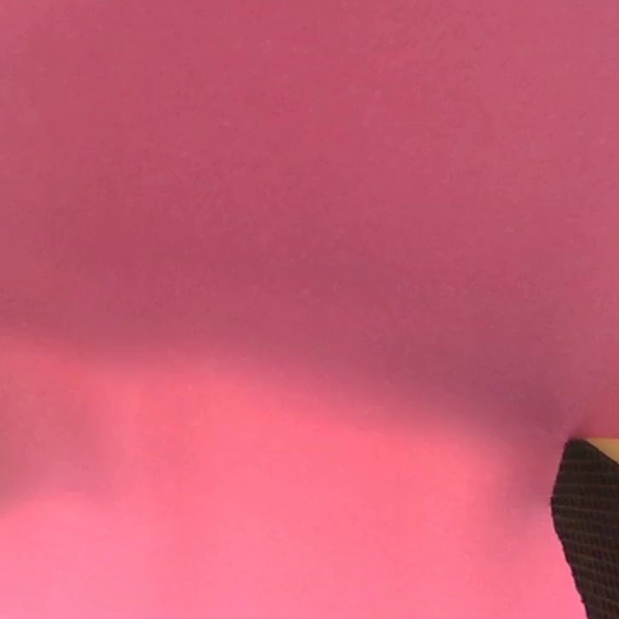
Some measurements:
* **up-down alignment to the pink sheet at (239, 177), tool frame:** Up: 0.044m.
* **depth to the pink sheet:** 0.074m.
